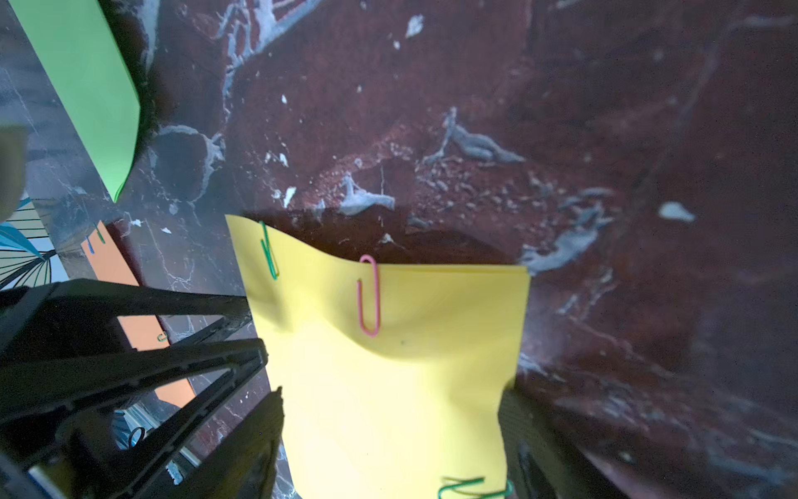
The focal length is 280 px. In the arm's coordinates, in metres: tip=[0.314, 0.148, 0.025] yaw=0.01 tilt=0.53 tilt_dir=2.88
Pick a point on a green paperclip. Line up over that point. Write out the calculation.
Green paperclip: at (478, 480)
Spot straight below the gripper: (415, 373)
Gap right in the image ≈ 0.028 m
Gap up in the image ≈ -0.038 m
Image right, in the arm's axes = (cos(yaw), sin(yaw)) = (cos(0.01), sin(0.01)) = (1.000, 0.010)
Image up, in the arm's axes = (-sin(yaw), cos(yaw)) = (-0.010, 1.000)
Move = gap right × image right + gap up × image up = 0.028 × (1.000, 0.010) + (-0.038) × (-0.010, 1.000) = (0.028, -0.038) m
New position = tip + move = (0.314, 0.148) + (0.028, -0.038) = (0.342, 0.110) m
Distance to move = √(0.028² + (-0.038)²) = 0.047 m
Lined up before moving (within 0.02 m)? 0.047 ≥ 0.02, so no
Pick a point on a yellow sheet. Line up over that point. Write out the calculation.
Yellow sheet: at (392, 401)
Spot straight below the gripper: (415, 373)
Gap right in the image ≈ -0.011 m
Gap up in the image ≈ -0.020 m
Image right, in the arm's axes = (cos(yaw), sin(yaw)) = (cos(0.01), sin(0.01)) = (1.000, 0.010)
Image up, in the arm's axes = (-sin(yaw), cos(yaw)) = (-0.010, 1.000)
Move = gap right × image right + gap up × image up = -0.011 × (1.000, 0.010) + (-0.020) × (-0.010, 1.000) = (-0.011, -0.020) m
New position = tip + move = (0.314, 0.148) + (-0.011, -0.020) = (0.303, 0.128) m
Distance to move = √((-0.011)² + (-0.020)²) = 0.023 m
Lined up before moving (within 0.02 m)? 0.023 ≥ 0.02, so no
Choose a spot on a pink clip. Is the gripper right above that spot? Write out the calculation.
Pink clip: at (367, 257)
Spot straight below the gripper: (415, 373)
Gap right in the image ≈ -0.023 m
Gap up in the image ≈ 0.040 m
Image right, in the arm's axes = (cos(yaw), sin(yaw)) = (cos(0.01), sin(0.01)) = (1.000, 0.010)
Image up, in the arm's axes = (-sin(yaw), cos(yaw)) = (-0.010, 1.000)
Move = gap right × image right + gap up × image up = -0.023 × (1.000, 0.010) + 0.040 × (-0.010, 1.000) = (-0.023, 0.040) m
New position = tip + move = (0.314, 0.148) + (-0.023, 0.040) = (0.291, 0.188) m
Distance to move = √((-0.023)² + 0.040²) = 0.046 m
Lined up (within 0.02 m)? 0.046 ≥ 0.02, so no
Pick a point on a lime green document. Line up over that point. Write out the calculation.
Lime green document: at (67, 30)
Spot straight below the gripper: (415, 373)
Gap right in the image ≈ -0.253 m
Gap up in the image ≈ 0.145 m
Image right, in the arm's axes = (cos(yaw), sin(yaw)) = (cos(0.01), sin(0.01)) = (1.000, 0.010)
Image up, in the arm's axes = (-sin(yaw), cos(yaw)) = (-0.010, 1.000)
Move = gap right × image right + gap up × image up = -0.253 × (1.000, 0.010) + 0.145 × (-0.010, 1.000) = (-0.254, 0.142) m
New position = tip + move = (0.314, 0.148) + (-0.254, 0.142) = (0.060, 0.290) m
Distance to move = √((-0.254)² + 0.142²) = 0.291 m
Lined up before moving (within 0.02 m)? 0.291 ≥ 0.02, so no
